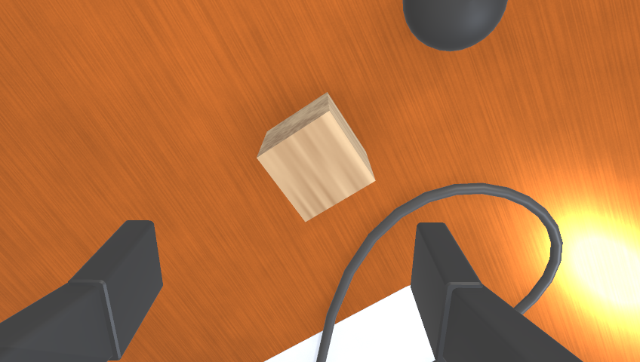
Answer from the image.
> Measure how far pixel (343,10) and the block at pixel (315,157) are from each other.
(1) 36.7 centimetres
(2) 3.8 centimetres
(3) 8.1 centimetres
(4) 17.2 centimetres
(3)
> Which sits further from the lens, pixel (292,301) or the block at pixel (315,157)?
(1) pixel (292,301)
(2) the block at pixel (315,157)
(1)
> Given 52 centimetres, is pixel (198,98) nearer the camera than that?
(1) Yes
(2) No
(1)
